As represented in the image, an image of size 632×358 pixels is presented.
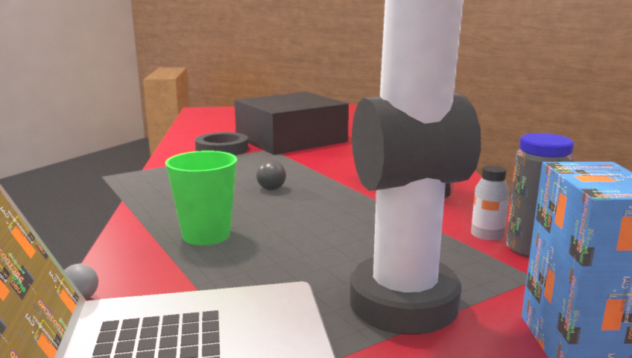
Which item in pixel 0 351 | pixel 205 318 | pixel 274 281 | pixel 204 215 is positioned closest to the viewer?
pixel 0 351

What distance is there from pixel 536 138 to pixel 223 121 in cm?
90.3

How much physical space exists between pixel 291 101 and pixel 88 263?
0.640m

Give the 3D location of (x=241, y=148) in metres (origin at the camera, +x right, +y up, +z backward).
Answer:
(-0.152, 0.061, -1.145)

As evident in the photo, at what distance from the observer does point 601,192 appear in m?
0.445

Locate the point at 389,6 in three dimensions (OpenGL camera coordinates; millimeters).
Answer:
(63, 148, -484)

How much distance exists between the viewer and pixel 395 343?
0.534 meters

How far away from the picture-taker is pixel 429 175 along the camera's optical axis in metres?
0.515

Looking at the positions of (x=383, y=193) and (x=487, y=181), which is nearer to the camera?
(x=383, y=193)

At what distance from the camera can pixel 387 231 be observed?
21.46 inches

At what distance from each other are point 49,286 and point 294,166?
0.590 meters

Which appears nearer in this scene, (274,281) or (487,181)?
(274,281)

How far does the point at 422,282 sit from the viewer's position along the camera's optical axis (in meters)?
0.554

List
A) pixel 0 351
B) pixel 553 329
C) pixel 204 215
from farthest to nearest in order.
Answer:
pixel 204 215, pixel 553 329, pixel 0 351

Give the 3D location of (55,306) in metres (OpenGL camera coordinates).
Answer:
(-0.241, -0.118, -0.521)

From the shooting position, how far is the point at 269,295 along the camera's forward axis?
593 mm

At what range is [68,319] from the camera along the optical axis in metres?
0.531

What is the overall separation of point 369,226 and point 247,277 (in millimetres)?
215

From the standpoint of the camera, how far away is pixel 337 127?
47.60 inches

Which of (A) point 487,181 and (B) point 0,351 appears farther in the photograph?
(A) point 487,181

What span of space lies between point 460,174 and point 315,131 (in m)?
0.676

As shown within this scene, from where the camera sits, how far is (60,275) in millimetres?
558

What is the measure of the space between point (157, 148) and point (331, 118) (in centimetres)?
37.2
